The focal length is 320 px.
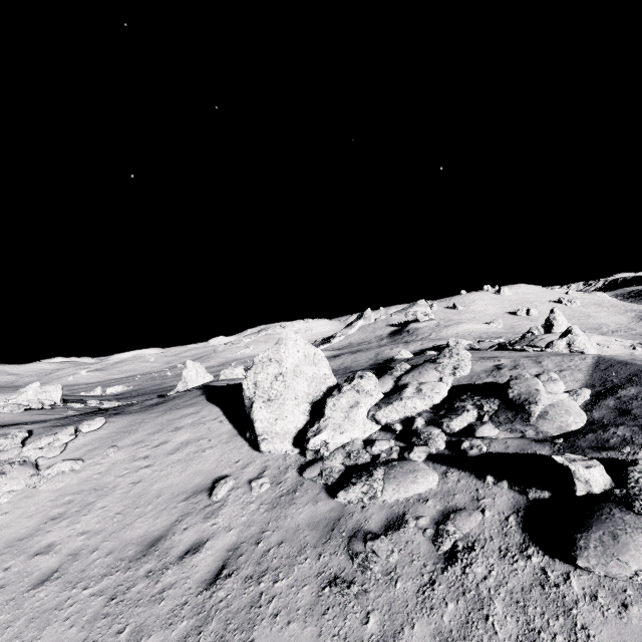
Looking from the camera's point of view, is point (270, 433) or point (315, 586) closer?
point (315, 586)

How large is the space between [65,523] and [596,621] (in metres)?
11.1

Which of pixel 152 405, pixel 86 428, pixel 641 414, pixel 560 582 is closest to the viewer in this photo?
pixel 560 582

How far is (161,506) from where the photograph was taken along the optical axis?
324 inches

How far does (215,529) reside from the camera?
699 centimetres

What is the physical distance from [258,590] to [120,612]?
2.60 m

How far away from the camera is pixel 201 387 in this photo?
21.2 meters

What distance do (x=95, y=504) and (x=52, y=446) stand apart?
5.65 meters

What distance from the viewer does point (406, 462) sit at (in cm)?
678

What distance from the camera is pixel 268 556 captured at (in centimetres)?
587

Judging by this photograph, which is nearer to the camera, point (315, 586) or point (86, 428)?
point (315, 586)

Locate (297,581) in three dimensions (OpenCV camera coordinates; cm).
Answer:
(-38, 421, 519)

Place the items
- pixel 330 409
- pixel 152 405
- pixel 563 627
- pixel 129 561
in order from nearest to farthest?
pixel 563 627, pixel 129 561, pixel 330 409, pixel 152 405

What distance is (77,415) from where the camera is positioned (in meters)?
16.6

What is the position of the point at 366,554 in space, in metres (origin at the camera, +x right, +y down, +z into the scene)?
(0.74, 3.78, 5.20)

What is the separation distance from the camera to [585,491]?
15.5ft

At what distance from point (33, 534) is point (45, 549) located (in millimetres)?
1012

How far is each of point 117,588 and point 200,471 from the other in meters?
3.26

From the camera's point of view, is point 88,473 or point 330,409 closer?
point 330,409

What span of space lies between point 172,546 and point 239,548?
1.69m

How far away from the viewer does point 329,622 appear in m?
4.42

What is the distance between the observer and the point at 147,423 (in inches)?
542

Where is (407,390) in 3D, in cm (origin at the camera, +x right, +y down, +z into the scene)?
(248, 199, 916)
